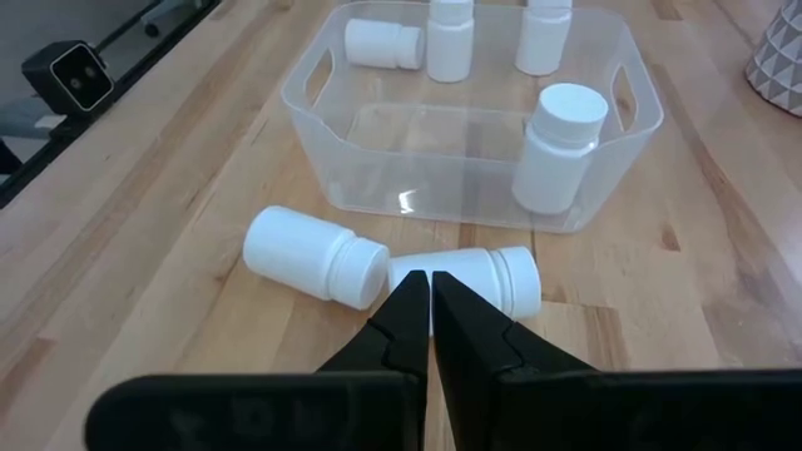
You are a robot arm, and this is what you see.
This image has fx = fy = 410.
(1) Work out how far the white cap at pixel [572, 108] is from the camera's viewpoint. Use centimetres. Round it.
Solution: 21
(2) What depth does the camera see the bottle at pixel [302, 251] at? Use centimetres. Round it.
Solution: 21
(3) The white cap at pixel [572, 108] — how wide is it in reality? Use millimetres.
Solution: 34
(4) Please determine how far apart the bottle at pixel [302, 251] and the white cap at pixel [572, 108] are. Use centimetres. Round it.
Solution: 16
